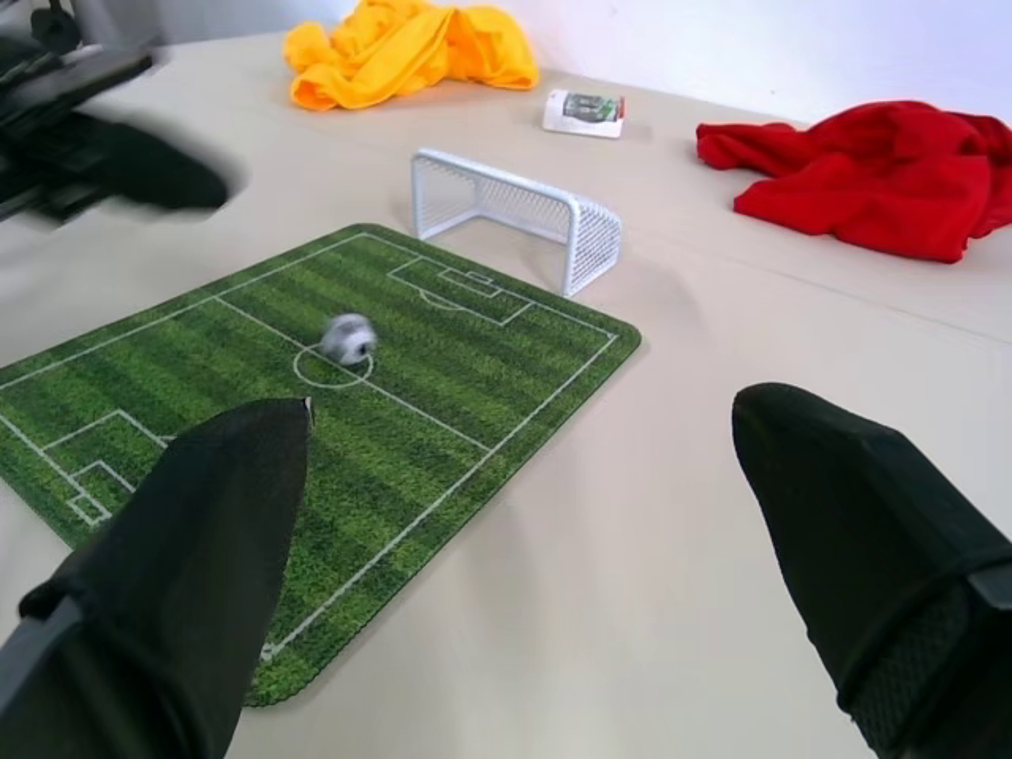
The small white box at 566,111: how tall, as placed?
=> 2.6 centimetres
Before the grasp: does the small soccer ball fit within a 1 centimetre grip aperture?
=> no
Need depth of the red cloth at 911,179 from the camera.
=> 41.0 centimetres
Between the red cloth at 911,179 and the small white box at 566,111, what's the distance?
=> 30.3 centimetres
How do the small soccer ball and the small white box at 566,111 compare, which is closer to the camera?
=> the small soccer ball
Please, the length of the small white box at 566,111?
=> 7.5 centimetres
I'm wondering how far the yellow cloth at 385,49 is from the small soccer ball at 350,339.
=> 47.7 centimetres
